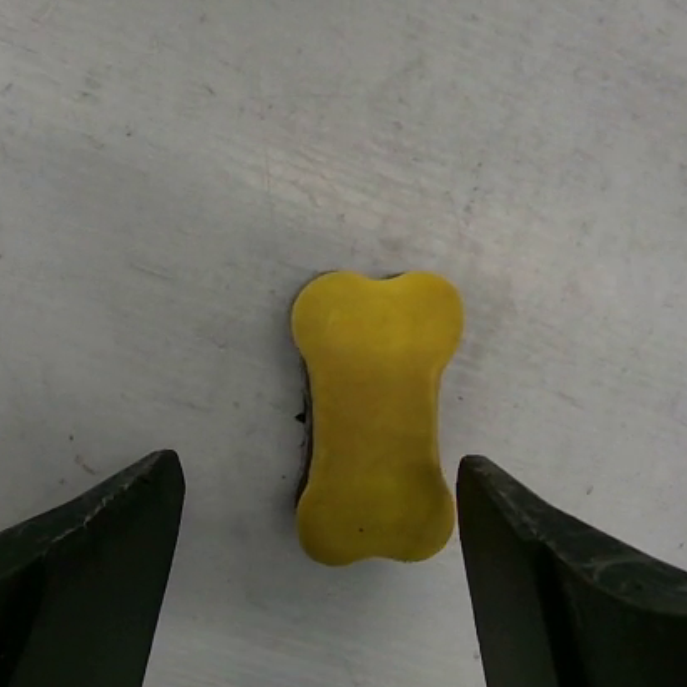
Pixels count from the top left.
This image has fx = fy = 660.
Q1. How much lateral travel brings the tool tip in line with the yellow eraser at (376, 341)?
A1. 1.4 centimetres right, more or less.

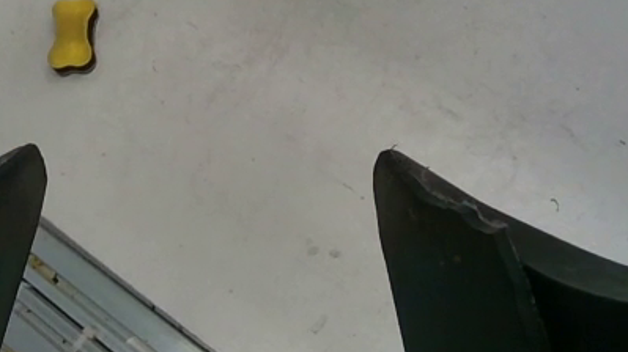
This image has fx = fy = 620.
Q2. How much lateral travel brings the tool tip in line with the yellow eraser at (70, 55)?
A2. 13.9 centimetres left, more or less.

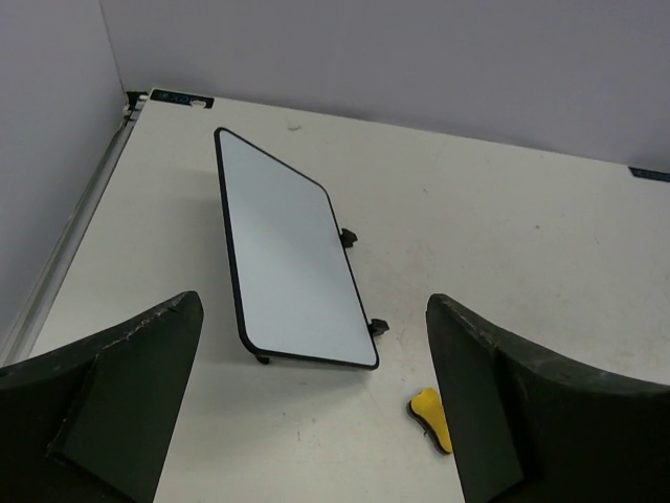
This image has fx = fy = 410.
Q3. How much lateral travel brings the tool tip in line with the whiteboard at (298, 308)?
A3. 2.6 centimetres left, more or less.

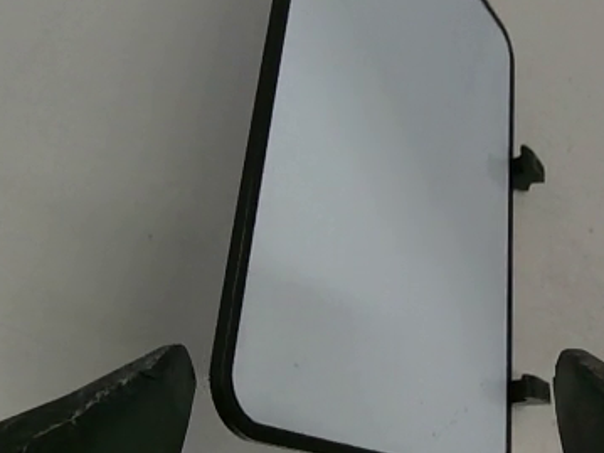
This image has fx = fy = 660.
Q4. How much lateral travel brings the tool tip in line with the whiteboard at (360, 349)?
A4. 0.8 centimetres left, more or less.

